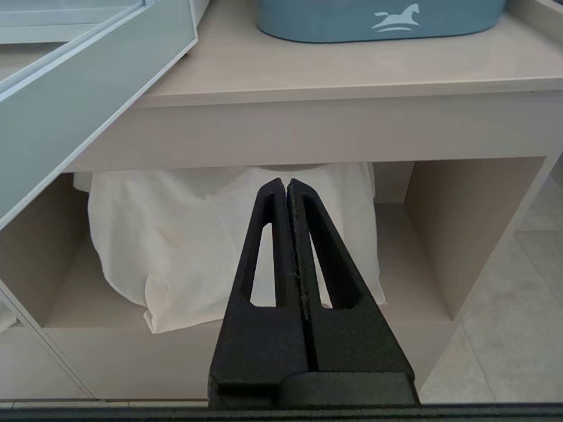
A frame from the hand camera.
the spot at pixel (393, 311) depth from viewpoint: 77.5 cm.
more distant: the spot at pixel (123, 133) or the spot at pixel (108, 65): The spot at pixel (123, 133).
camera depth of the spot at pixel (49, 98): 24.4 cm.
